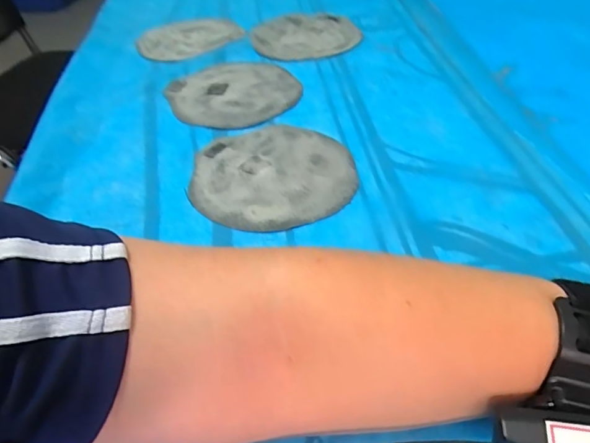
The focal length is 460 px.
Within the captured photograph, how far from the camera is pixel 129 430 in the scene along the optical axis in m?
0.223

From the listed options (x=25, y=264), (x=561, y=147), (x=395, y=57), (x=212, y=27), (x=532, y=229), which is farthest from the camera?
(x=212, y=27)

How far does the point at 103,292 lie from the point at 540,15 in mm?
750

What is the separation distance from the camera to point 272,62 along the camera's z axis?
59.1cm

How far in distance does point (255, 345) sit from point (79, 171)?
0.307 m

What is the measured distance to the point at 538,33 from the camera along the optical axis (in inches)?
25.69

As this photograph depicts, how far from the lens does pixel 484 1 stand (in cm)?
76.8

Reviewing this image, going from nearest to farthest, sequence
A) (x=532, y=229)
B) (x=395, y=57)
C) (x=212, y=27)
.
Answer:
(x=532, y=229)
(x=395, y=57)
(x=212, y=27)

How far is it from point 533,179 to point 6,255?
1.294ft

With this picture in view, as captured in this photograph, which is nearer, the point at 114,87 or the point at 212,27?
the point at 114,87

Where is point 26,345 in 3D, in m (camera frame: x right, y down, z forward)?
(-0.118, 0.054, 0.200)

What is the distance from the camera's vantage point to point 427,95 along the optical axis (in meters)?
0.520

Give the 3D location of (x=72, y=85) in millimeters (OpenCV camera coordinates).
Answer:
(-249, -151, 511)

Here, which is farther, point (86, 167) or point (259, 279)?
point (86, 167)

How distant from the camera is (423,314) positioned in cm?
22.2

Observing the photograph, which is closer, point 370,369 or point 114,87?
point 370,369

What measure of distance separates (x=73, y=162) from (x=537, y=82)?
1.722 feet

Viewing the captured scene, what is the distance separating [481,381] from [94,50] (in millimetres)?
615

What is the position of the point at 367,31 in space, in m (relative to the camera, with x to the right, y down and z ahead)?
(0.106, -0.278, 0.668)

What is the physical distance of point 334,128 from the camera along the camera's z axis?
48.8 centimetres

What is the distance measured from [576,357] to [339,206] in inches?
8.30

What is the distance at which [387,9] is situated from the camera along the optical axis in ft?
2.289

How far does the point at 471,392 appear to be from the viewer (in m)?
0.223
